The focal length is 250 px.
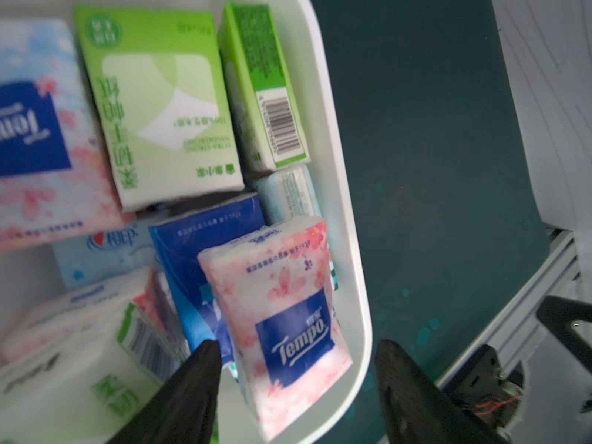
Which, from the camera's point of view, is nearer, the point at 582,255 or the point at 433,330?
the point at 433,330

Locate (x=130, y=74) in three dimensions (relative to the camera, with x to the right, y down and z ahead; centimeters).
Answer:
(-6.4, -5.3, 9.6)

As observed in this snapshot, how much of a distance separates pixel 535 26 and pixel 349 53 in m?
0.229

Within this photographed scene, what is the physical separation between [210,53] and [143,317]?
106 millimetres

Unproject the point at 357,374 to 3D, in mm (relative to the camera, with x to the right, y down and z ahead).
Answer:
(40, 92, 163)

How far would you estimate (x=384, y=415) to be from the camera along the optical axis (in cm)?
9.2

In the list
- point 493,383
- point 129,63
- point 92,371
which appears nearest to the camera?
point 92,371

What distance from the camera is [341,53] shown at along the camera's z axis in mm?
187

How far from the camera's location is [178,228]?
0.357 ft

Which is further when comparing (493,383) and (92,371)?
(493,383)

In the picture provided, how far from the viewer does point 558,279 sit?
1.121 ft

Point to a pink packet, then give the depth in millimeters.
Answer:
[285,291], 101 millimeters

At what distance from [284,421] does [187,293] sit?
6.5 cm

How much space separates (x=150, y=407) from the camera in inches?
2.62

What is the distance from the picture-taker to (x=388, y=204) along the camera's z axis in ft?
0.722

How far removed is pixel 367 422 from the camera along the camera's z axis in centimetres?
24.0

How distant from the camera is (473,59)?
240 mm

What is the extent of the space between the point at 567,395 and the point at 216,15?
0.644 metres
